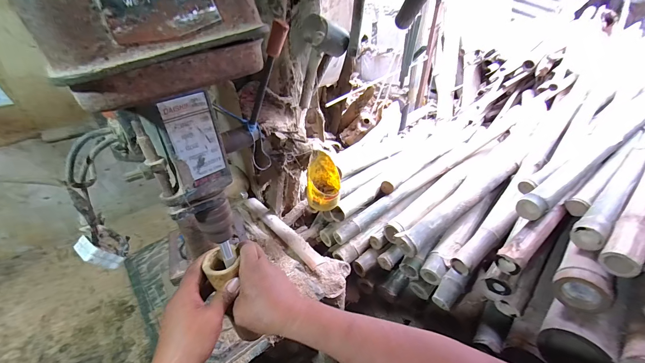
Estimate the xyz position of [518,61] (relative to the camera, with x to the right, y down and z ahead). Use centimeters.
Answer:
(116.6, -70.9, 168.9)

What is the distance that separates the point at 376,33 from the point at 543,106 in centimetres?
113.6

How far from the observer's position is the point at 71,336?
60.6 centimetres

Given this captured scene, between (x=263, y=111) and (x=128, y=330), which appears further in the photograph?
(x=263, y=111)

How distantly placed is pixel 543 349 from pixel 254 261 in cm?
52.9

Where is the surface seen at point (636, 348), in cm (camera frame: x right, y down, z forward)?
(46.4, 24.6, 42.1)

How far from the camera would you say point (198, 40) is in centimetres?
20.0

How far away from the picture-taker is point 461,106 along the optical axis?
1.954 meters

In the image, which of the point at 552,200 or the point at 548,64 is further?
the point at 548,64

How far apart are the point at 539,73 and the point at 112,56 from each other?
6.741 feet

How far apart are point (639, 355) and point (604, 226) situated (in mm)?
196

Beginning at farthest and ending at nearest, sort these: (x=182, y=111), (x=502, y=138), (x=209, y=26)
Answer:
(x=502, y=138) > (x=182, y=111) > (x=209, y=26)

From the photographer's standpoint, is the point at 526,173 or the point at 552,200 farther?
the point at 526,173

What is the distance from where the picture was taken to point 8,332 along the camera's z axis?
24.11 inches

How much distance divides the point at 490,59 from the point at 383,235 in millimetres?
1516

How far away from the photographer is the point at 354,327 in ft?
1.133

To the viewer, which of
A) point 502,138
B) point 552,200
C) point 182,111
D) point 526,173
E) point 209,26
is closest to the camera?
point 209,26

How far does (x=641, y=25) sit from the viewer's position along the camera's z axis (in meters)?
1.783

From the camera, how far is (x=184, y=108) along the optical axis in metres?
0.253

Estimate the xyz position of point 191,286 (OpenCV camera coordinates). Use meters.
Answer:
(-0.164, 0.131, 0.355)

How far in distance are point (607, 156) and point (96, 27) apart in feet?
3.345

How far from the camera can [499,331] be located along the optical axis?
0.718 meters

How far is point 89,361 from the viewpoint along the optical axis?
1.845 ft
